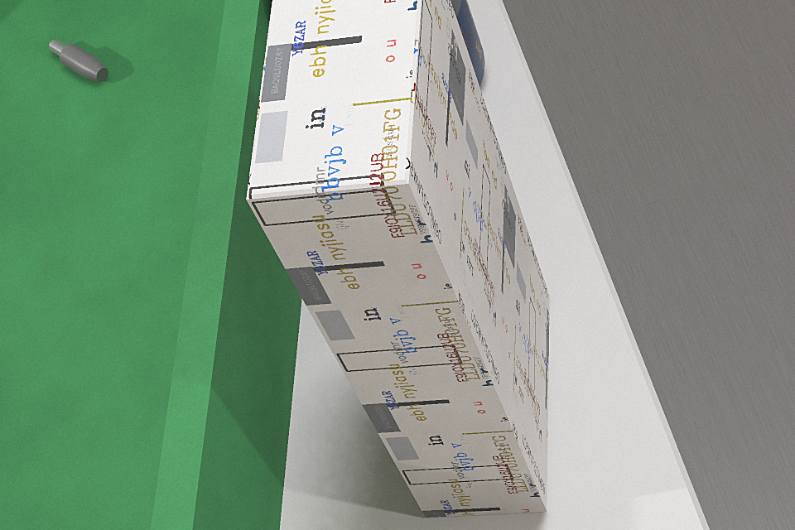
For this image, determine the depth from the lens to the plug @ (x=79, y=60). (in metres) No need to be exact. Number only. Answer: 0.70
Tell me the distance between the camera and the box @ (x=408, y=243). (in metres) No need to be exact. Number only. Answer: 0.42
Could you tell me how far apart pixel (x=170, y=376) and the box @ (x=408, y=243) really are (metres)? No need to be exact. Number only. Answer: 0.22
